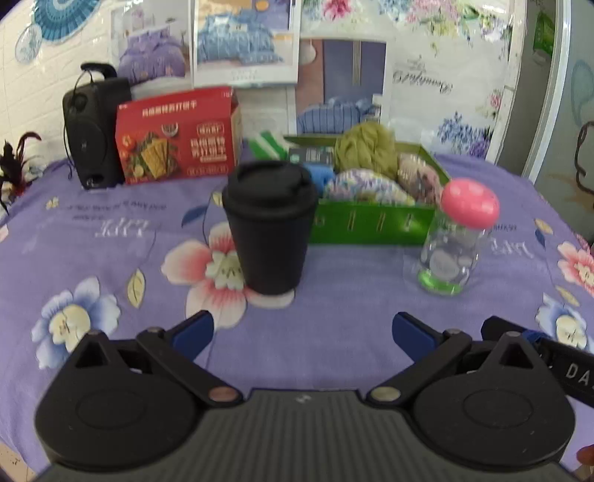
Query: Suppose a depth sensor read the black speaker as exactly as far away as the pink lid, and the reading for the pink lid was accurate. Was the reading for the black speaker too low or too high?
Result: too low
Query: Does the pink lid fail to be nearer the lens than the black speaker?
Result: no
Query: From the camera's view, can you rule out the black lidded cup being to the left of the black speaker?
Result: yes
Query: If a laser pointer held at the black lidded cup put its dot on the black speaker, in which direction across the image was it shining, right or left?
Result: left
